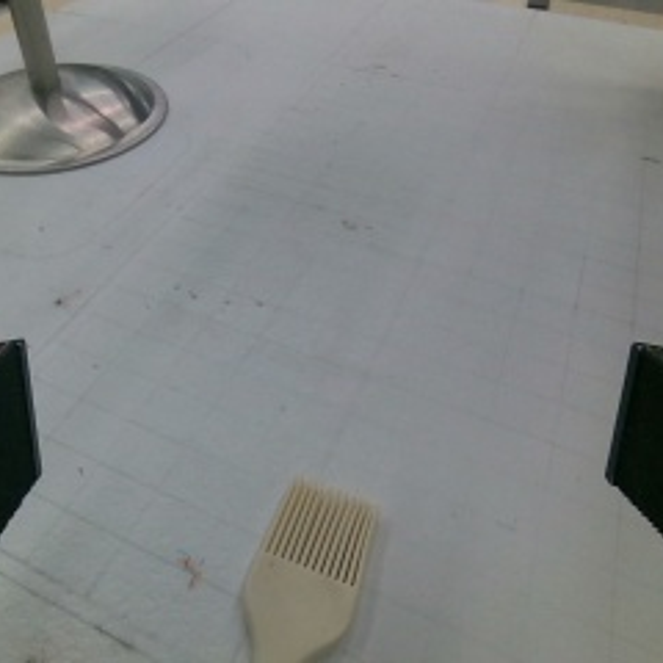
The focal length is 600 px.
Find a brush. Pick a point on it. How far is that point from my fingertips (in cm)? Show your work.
Where the fingertips would meet: at (313, 370), depth ~ 11.4 cm
Brush: at (308, 567), depth ~ 17.8 cm
Forward = object depth - fingertip depth = 17.8 - 11.4 = 6.4 cm
Right of the fingertips ~ 0.4 cm
Down from the fingertips ~ 6.3 cm
Total distance = sqrt(forward**2 + right**2 + down**2) = sqrt(6.4**2 + 0.4**2 + 6.3**2) = 9.0 cm
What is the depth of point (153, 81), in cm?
41.6
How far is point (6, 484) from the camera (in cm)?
8.3
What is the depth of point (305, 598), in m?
0.172
